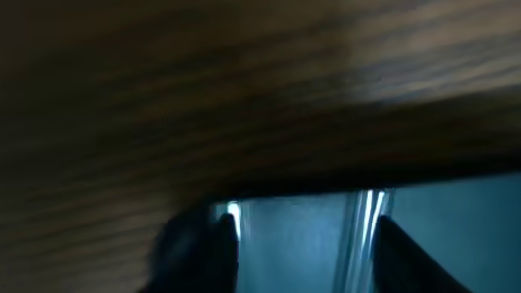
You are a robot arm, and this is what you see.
Q1. Along the approach direction, how far must the gripper still advance to reach the tray at (476, 225)?
A1. 5.5 cm

Q2. can u tell if the tray at (476, 225) is left or right of gripper
A2. right

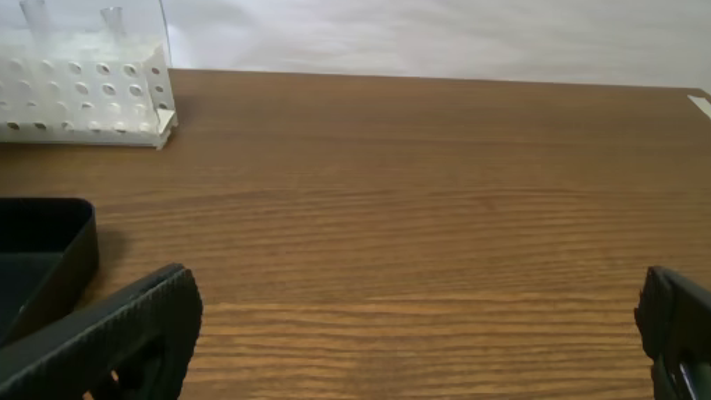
Q3. Along the approach direction, how far must the gripper still advance to reach the rack at (64, 101)?
A3. 30.2 cm

Q4. can u tell if the tray at (29, 254) is left or right of gripper
A4. left

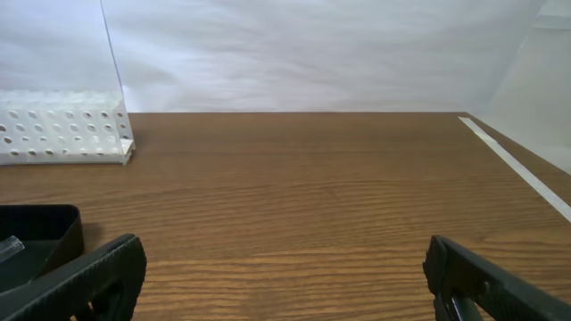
Q5. Along the approach direction, how far must the gripper still advance to reach the rack at (62, 129)?
A5. 29.8 cm

Q6. can u tell if the rack at (62, 129) is left or right of gripper
A6. left

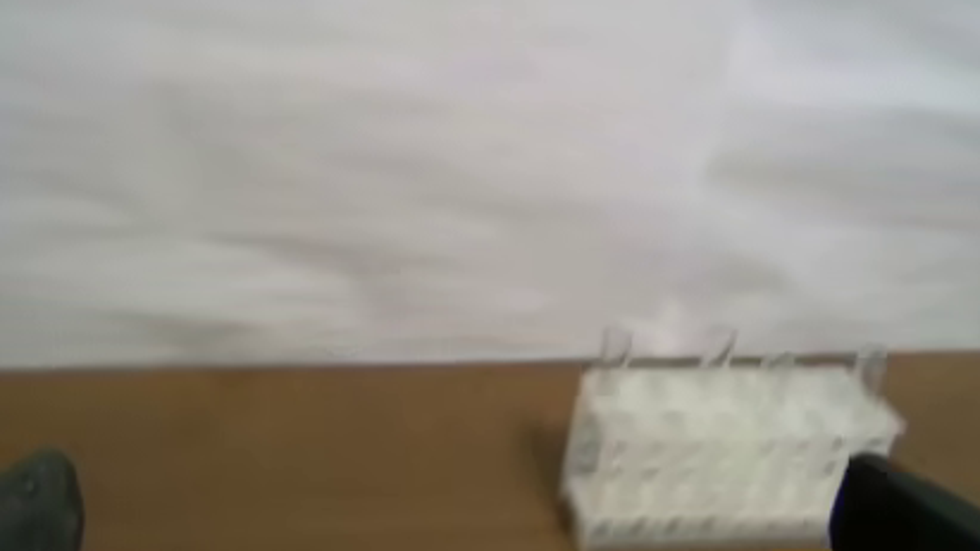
Q7. Along the approach direction, how far must the gripper still advance to reach the white rack at (730, 454)?
A7. 26.5 cm

Q8. can u tell if the white rack at (730, 454) is left or right of gripper
A8. right

